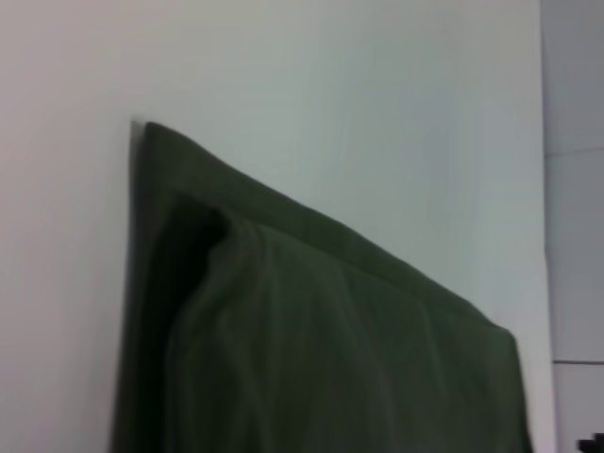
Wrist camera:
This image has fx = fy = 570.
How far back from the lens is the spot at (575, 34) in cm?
109.9
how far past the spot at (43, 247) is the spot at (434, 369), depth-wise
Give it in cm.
26.3
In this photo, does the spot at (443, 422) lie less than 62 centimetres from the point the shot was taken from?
yes
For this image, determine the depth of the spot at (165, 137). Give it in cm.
19.7
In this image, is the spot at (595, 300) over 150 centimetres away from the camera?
no
